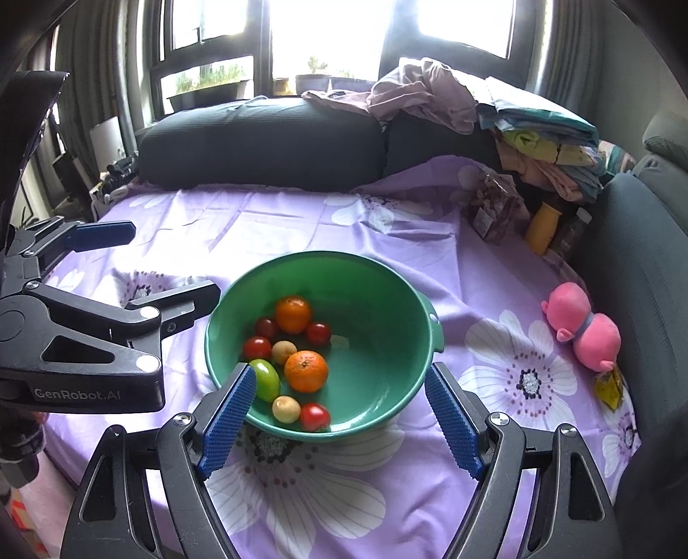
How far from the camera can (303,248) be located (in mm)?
416

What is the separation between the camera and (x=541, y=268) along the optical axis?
447 millimetres

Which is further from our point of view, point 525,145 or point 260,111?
point 260,111

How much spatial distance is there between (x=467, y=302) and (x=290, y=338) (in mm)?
256

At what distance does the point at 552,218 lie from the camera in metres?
0.449

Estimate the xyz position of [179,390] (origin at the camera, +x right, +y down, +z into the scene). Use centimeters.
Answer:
(-17.7, 10.4, 23.7)

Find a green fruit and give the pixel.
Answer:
[265,379]

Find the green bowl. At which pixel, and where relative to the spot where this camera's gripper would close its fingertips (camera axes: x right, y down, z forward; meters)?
[379, 275], offset (0.039, -0.058, 0.157)

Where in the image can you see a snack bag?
(495, 210)

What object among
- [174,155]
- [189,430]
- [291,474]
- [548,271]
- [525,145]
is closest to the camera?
[189,430]

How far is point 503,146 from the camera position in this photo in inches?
18.75

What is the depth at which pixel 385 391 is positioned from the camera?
0.826 feet

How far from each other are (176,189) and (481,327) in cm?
79.4

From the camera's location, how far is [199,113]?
564mm

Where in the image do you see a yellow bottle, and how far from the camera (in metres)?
[543,228], 0.476 metres

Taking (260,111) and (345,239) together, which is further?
(260,111)

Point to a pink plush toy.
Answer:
[581,331]

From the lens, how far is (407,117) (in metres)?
0.509

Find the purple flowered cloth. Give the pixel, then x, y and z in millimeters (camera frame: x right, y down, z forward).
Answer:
(267, 223), at (-139, -132, 465)

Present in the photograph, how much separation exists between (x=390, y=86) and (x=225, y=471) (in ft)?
2.399

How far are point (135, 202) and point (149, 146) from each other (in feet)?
0.652

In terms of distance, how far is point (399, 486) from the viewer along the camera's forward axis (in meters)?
0.194

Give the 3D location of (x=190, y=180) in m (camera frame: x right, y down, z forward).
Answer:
(-0.419, -0.318, 0.598)
